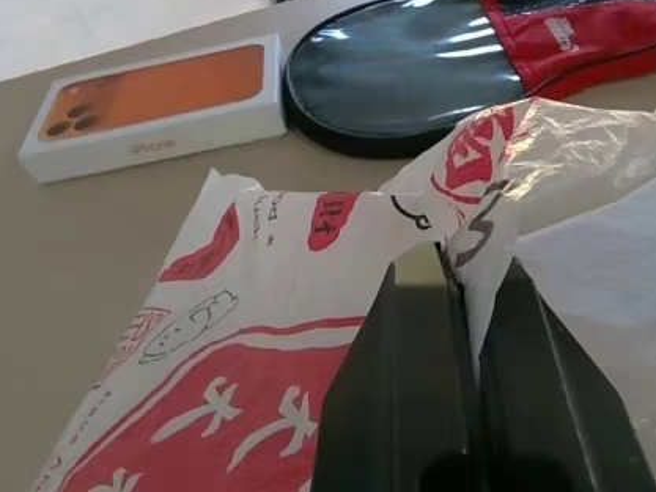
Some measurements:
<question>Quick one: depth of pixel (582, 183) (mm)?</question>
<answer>95mm.</answer>
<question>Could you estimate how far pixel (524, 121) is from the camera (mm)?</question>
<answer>109mm.</answer>
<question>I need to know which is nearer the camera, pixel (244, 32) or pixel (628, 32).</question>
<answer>Pixel (628, 32).</answer>
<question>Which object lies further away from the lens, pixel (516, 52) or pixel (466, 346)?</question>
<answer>Pixel (516, 52).</answer>
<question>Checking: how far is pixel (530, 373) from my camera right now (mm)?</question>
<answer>65mm.</answer>
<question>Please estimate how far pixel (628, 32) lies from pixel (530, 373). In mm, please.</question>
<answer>381mm.</answer>
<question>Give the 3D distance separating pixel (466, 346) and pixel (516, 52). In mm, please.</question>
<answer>367mm.</answer>
